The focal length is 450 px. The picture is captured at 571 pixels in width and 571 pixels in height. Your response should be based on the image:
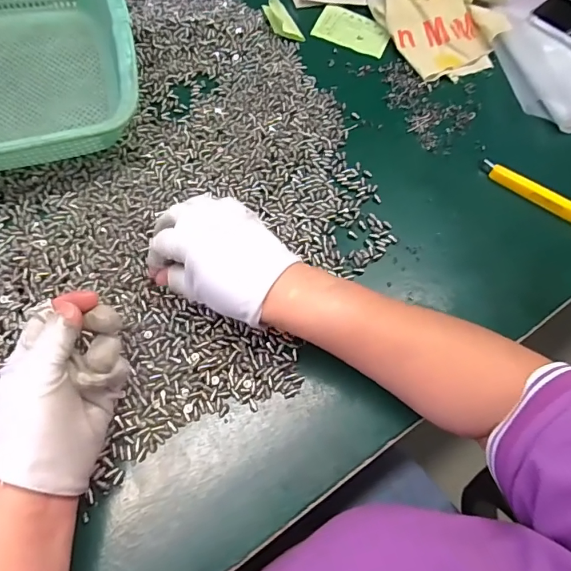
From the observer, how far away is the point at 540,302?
0.40 meters

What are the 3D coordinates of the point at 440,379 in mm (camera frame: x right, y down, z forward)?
(108, 64, 319)

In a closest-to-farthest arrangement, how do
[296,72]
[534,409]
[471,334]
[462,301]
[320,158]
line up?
[534,409] → [471,334] → [462,301] → [320,158] → [296,72]

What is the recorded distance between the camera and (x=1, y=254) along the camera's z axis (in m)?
0.38

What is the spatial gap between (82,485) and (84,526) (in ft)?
0.18

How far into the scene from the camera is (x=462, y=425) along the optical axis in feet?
1.07

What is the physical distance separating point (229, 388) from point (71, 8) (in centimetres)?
42.4

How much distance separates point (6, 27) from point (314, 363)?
1.507 feet

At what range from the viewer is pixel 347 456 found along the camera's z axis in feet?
1.13

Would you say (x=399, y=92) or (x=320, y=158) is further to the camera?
(x=399, y=92)

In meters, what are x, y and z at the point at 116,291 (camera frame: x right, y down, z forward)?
(-0.143, 0.004, 0.379)

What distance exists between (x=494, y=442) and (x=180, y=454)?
8.63 inches

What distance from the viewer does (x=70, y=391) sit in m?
0.28

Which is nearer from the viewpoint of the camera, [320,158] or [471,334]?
[471,334]

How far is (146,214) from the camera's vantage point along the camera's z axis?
1.323 feet

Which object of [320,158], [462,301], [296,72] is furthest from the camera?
[296,72]

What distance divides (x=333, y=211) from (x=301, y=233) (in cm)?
4.2

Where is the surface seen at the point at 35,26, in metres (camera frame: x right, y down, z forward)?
(-0.262, -0.273, 0.440)

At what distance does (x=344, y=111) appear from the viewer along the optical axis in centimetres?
48.4

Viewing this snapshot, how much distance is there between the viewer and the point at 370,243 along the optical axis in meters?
0.42

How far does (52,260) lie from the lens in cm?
38.1

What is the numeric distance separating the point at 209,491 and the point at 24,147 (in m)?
0.30

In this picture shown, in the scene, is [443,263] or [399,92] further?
[399,92]
